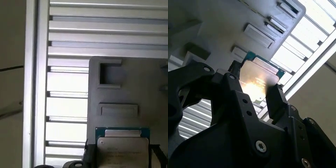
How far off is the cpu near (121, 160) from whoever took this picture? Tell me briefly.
0.150 m or so.
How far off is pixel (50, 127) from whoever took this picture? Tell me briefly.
0.308 m or so.
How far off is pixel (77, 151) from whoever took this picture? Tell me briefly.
0.302 m or so.
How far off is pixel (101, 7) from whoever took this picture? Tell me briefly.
0.299 m or so.
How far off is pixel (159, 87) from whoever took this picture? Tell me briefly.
0.278 m or so.
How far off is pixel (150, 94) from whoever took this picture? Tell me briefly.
0.280 m or so.
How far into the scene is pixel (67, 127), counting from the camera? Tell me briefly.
The camera is 0.305 m from pixel (67, 127).
